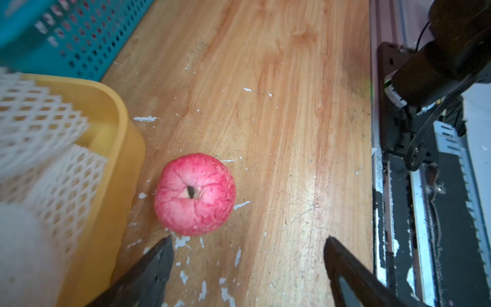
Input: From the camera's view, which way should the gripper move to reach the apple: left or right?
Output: left
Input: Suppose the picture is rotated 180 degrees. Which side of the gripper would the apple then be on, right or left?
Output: right
